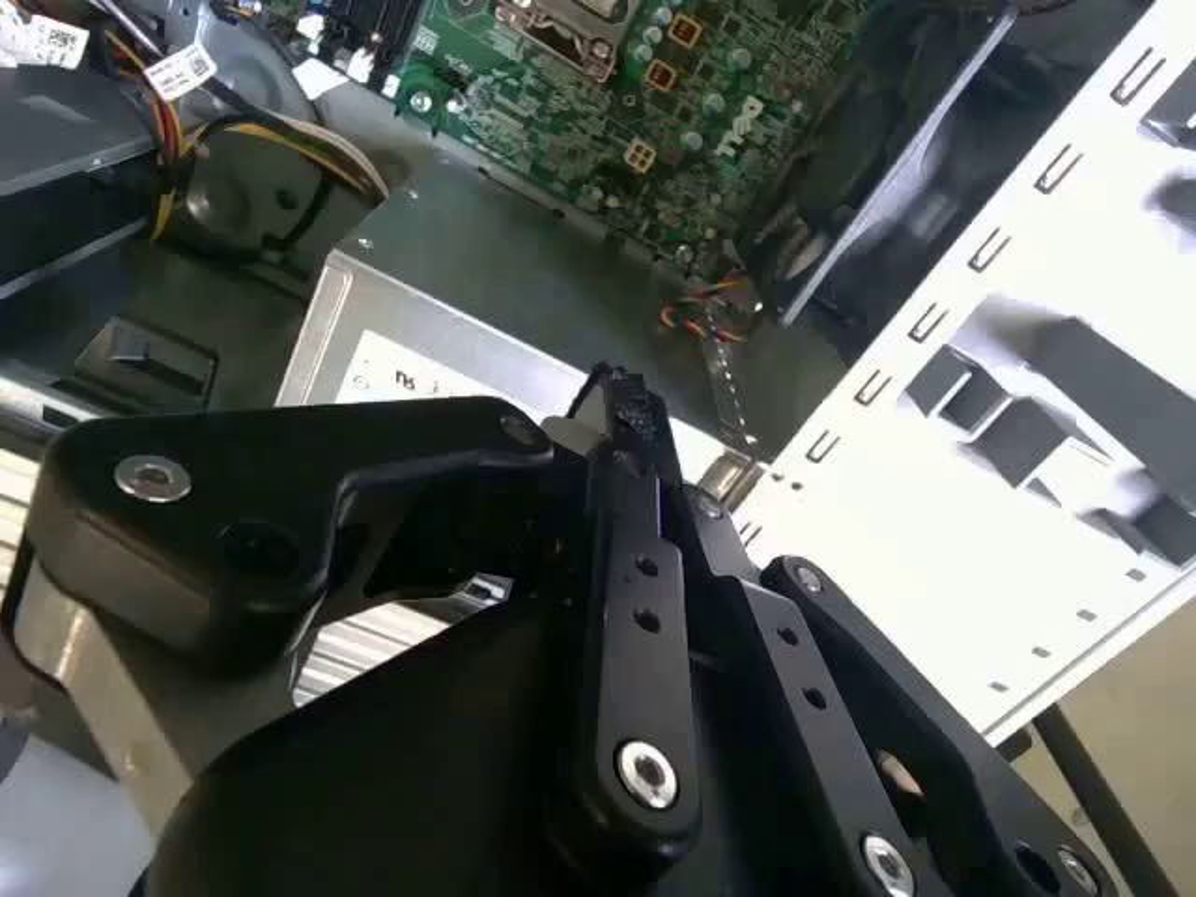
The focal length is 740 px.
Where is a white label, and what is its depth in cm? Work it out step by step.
Position in the image: (184, 70)
Edge pixels: (153, 89), (208, 56)
Span in pixels = sqrt((208 - 153)^2 + (89 - 56)^2) = 64 px
Physical span: about 2.4 cm
Depth = focal length * physical span / span in pixels = 740 * 2.4 / 64 = 27.8 cm
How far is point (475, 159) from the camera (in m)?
0.327
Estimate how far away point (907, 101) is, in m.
0.199
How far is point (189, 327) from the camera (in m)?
0.306
